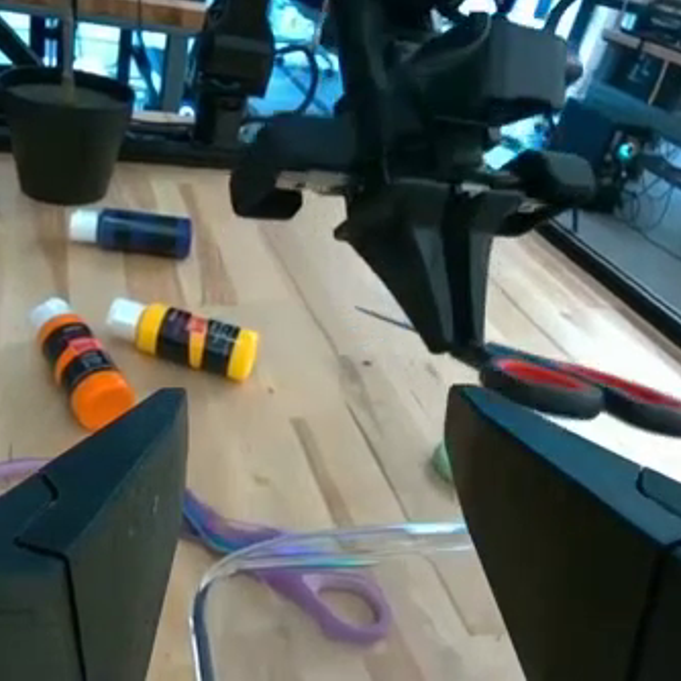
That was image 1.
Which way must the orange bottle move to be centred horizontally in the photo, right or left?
right
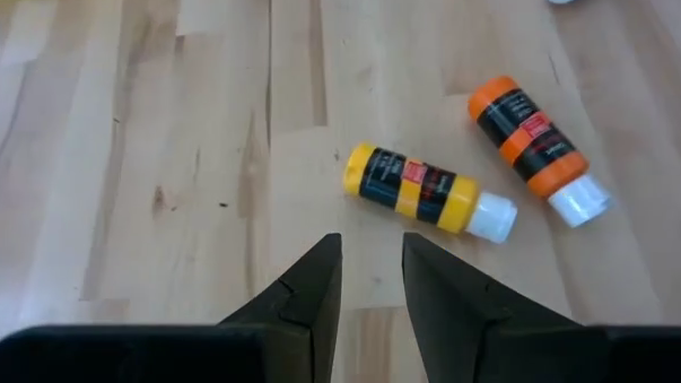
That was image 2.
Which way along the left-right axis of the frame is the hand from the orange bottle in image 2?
left
